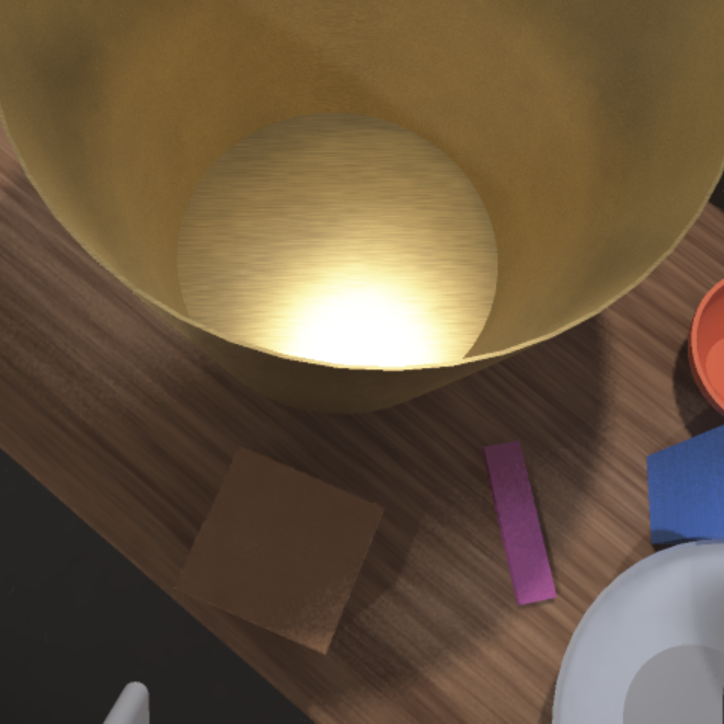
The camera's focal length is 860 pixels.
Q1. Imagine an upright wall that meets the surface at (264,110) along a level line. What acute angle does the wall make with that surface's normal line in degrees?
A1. 81

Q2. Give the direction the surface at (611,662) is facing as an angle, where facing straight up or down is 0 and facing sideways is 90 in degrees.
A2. 37

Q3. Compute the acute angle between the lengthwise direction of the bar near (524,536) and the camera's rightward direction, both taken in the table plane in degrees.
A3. 79

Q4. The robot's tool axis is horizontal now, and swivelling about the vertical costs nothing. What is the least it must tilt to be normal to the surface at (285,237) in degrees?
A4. 90

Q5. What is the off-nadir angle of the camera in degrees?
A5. 16

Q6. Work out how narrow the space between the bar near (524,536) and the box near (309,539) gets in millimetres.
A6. 65

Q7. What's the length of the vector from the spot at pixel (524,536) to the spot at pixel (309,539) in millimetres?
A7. 127

